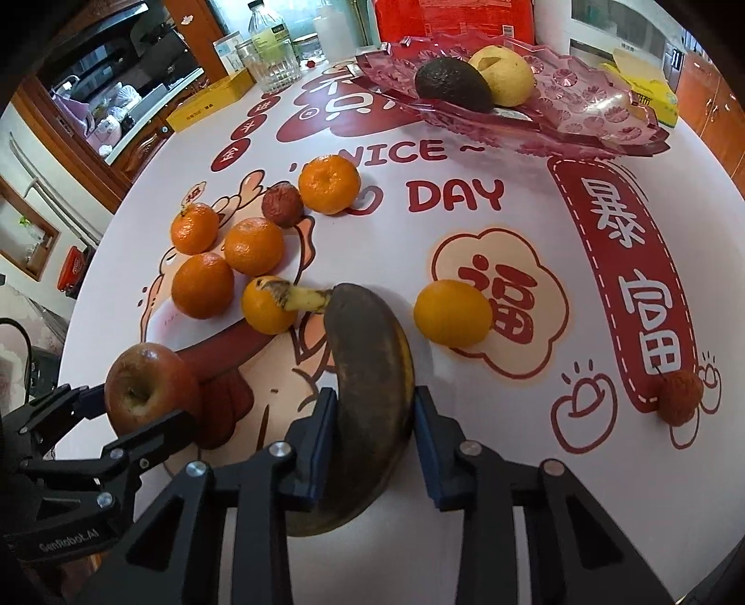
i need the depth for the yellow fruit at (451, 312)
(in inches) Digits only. 4.8
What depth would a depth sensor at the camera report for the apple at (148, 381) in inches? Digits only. 4.2
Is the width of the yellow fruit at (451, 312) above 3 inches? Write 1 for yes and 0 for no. 0
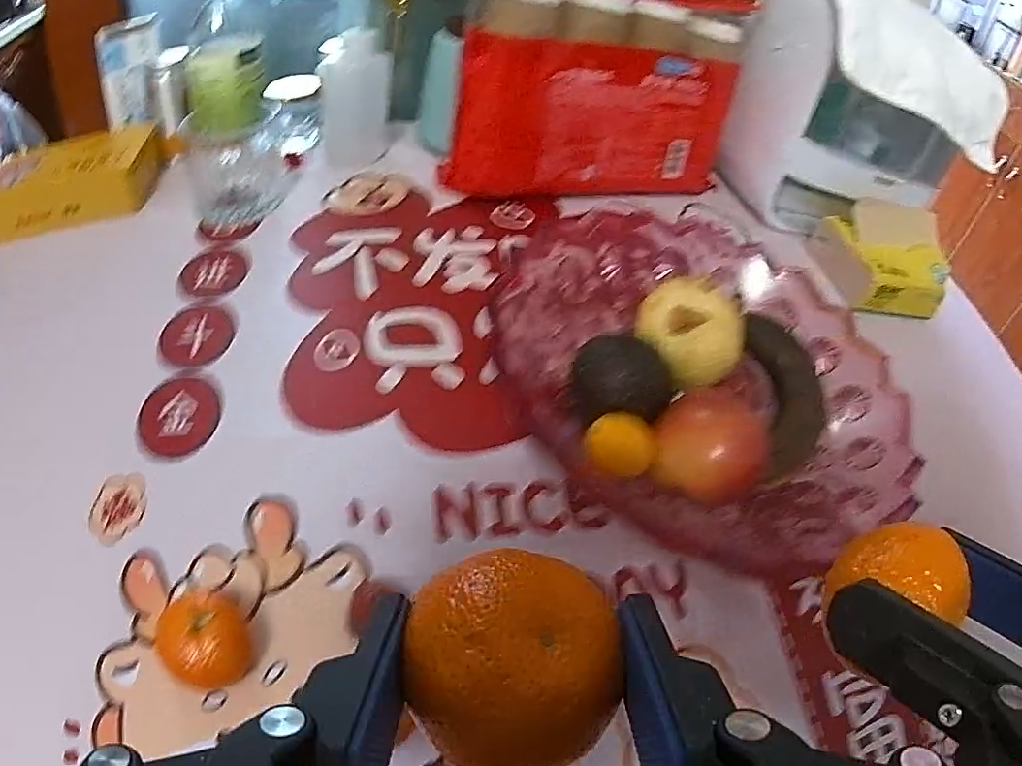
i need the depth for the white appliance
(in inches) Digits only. 16.4
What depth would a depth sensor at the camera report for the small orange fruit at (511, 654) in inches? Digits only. 3.8
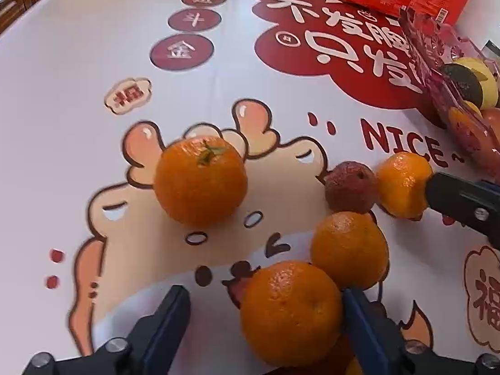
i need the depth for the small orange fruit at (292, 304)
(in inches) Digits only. 4.0
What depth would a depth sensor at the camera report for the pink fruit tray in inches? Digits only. 6.1
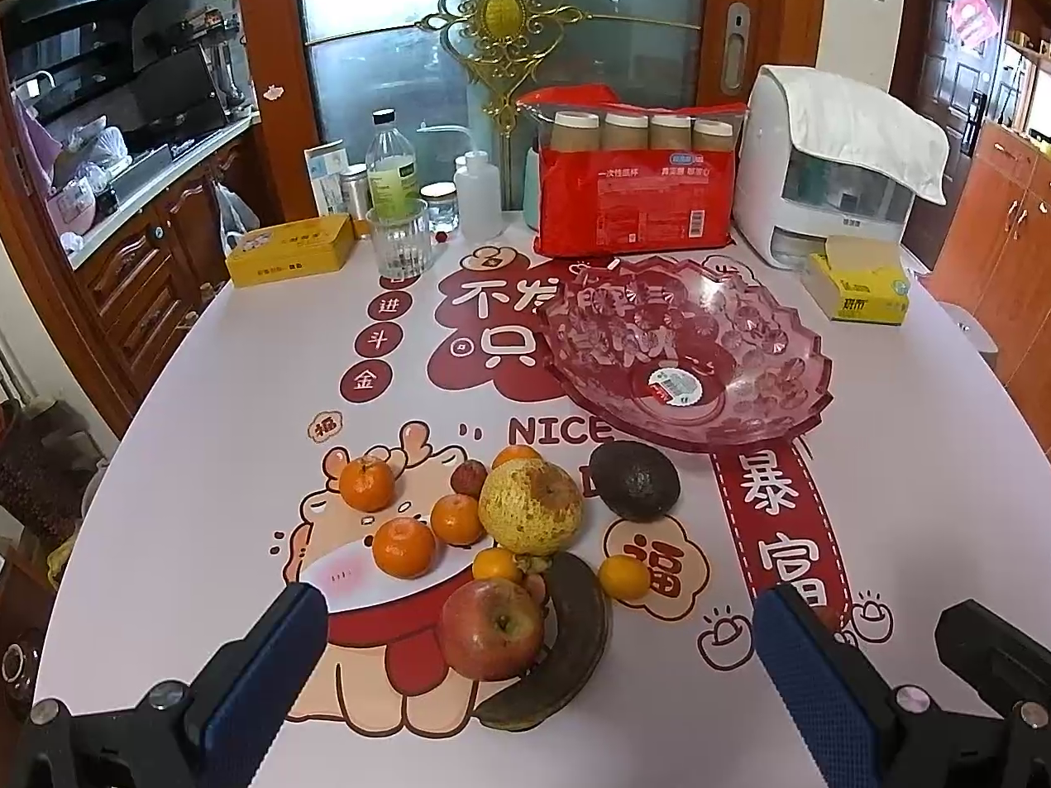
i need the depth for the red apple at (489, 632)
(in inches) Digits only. 11.1
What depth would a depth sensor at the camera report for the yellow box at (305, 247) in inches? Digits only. 24.5
